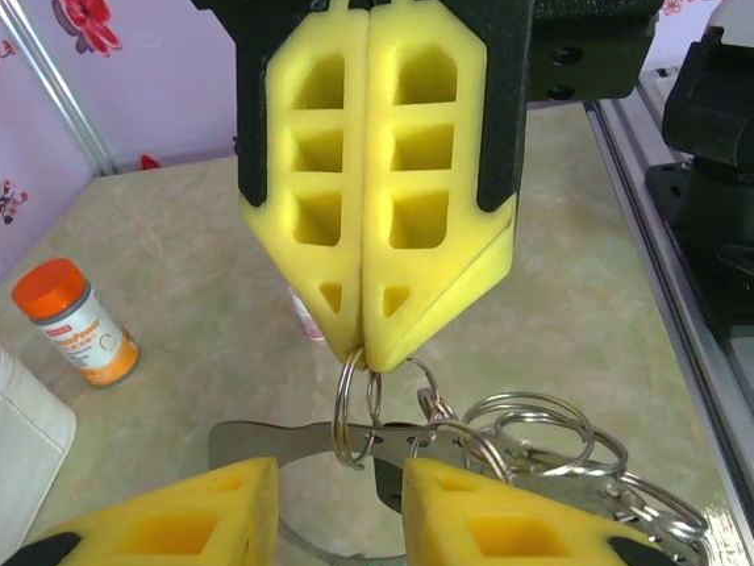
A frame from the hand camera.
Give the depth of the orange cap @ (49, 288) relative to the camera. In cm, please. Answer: around 39.1 centimeters
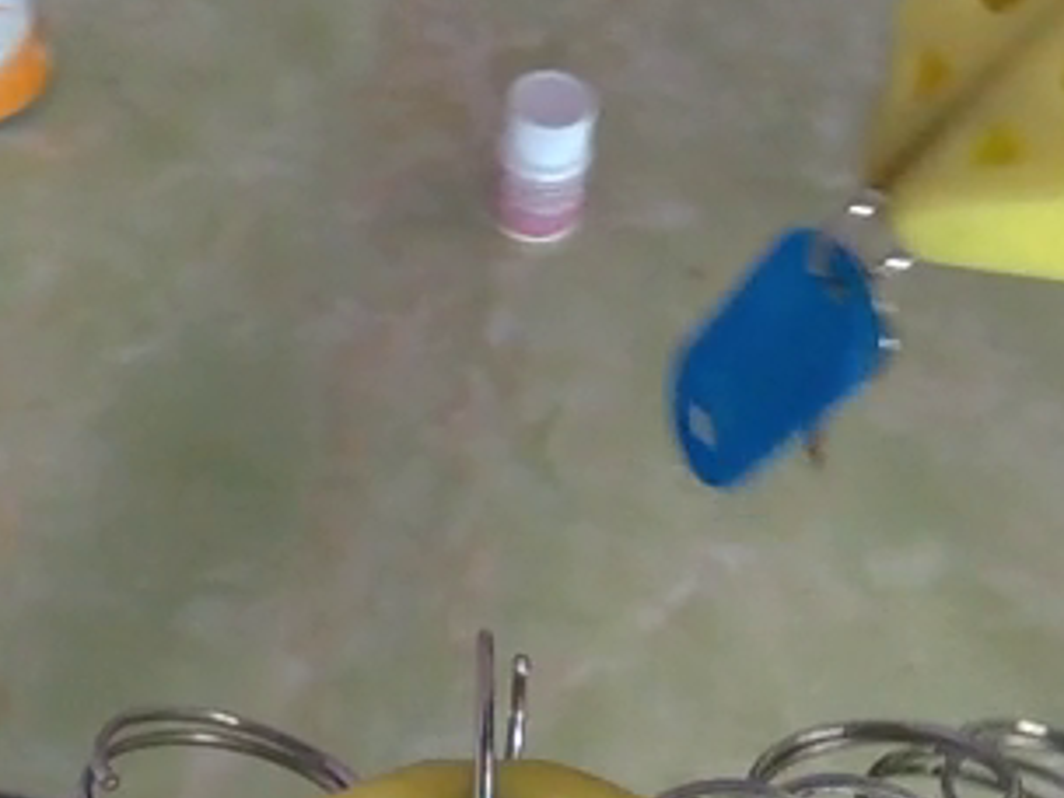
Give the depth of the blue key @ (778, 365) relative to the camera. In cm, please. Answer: around 17.0 centimeters
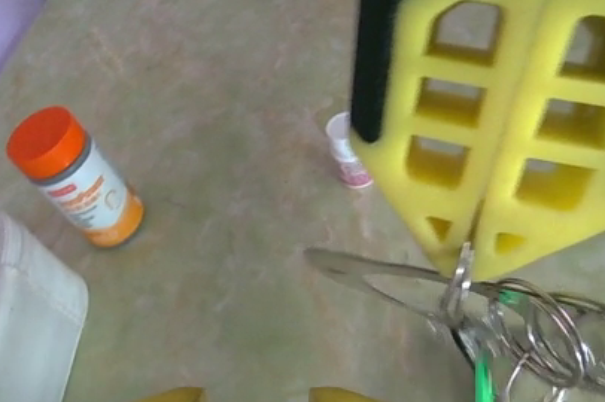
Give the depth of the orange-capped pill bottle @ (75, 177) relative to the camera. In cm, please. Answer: around 39.8 centimeters
